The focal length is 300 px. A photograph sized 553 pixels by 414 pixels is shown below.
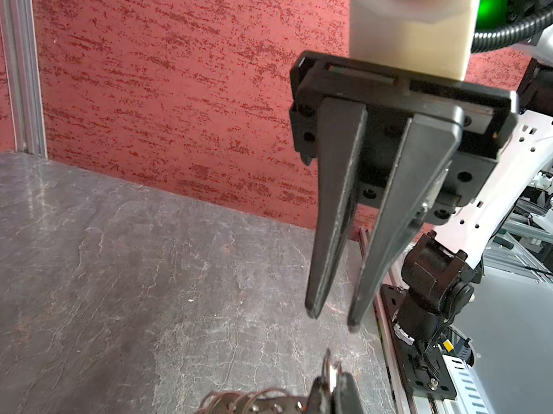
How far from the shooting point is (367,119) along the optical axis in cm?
12.8

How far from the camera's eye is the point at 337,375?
0.290 ft

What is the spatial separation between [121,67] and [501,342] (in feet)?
2.803

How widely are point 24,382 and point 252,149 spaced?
1.621 ft

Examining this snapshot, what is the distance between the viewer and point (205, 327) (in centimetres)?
39.3

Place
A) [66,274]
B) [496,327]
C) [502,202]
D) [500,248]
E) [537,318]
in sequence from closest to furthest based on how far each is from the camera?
[502,202]
[66,274]
[496,327]
[537,318]
[500,248]

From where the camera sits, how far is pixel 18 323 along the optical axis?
0.365 m

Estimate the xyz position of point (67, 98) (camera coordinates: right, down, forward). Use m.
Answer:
(-0.410, -0.203, 0.714)

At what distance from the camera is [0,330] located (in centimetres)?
35.4

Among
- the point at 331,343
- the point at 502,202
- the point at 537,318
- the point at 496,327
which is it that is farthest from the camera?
the point at 537,318

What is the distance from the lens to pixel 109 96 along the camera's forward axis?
699 millimetres

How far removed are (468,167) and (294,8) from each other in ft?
1.837

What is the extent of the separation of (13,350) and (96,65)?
0.524 m

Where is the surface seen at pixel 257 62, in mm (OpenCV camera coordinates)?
(-30, -263, 627)

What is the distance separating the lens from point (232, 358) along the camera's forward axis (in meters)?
0.361

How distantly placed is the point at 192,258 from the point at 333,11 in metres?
0.481

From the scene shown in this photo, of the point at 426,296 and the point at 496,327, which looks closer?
the point at 426,296

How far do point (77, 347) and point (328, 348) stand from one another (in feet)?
0.903

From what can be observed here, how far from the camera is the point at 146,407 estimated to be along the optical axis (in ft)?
0.998

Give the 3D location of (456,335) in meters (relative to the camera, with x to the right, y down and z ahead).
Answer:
(0.295, 0.199, 0.451)

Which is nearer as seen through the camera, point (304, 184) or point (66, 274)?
point (66, 274)

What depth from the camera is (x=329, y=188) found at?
0.117 meters
